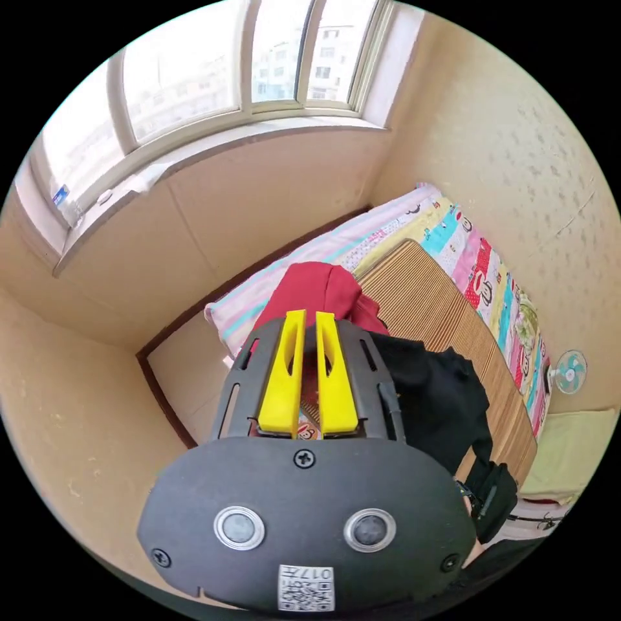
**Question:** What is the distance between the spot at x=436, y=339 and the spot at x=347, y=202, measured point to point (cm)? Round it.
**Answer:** 124 cm.

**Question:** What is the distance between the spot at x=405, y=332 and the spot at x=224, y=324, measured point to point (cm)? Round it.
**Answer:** 54 cm.

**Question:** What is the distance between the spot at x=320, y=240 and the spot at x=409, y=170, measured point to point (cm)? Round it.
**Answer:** 118 cm.

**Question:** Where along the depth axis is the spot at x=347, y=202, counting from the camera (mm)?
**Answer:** 1273 mm.

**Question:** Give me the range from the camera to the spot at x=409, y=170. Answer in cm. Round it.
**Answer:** 100 cm.

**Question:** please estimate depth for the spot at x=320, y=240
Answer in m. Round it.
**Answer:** 0.59 m.

